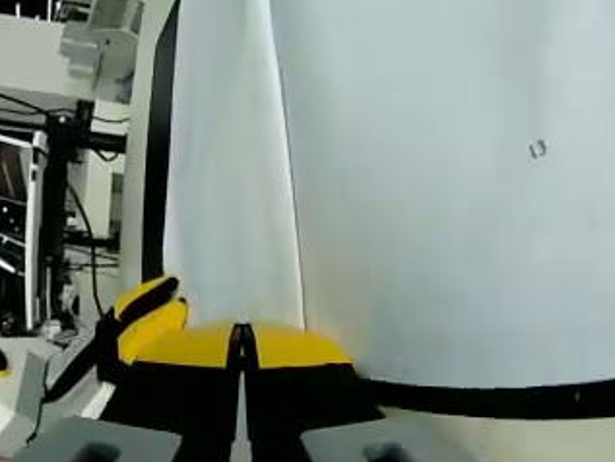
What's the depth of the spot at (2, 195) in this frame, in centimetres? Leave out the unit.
64.8
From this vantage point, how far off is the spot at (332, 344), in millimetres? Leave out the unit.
102
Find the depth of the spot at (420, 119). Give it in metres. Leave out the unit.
0.078
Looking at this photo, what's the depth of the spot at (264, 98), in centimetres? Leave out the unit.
14.0
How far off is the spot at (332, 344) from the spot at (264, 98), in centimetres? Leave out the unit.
8.8
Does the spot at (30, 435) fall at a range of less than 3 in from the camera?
no
